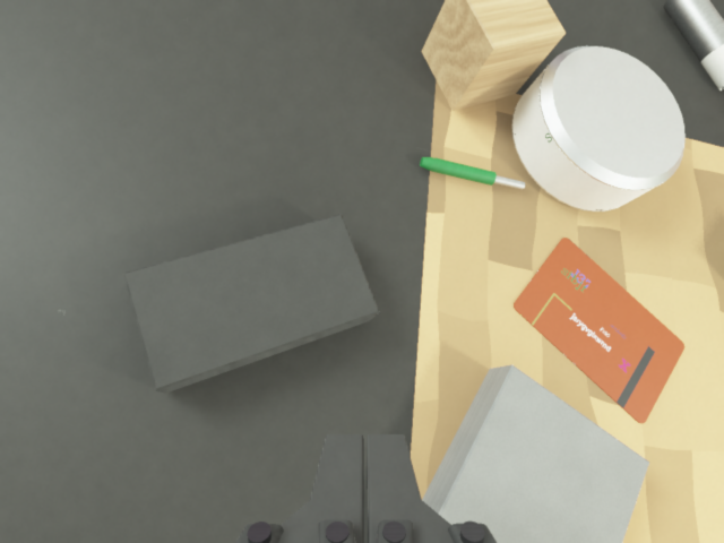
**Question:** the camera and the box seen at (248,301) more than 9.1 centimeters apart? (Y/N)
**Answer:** Y.

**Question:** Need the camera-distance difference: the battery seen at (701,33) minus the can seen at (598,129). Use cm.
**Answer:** 7.4 centimeters.

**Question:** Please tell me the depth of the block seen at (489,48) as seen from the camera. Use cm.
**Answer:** 21.0 centimeters.

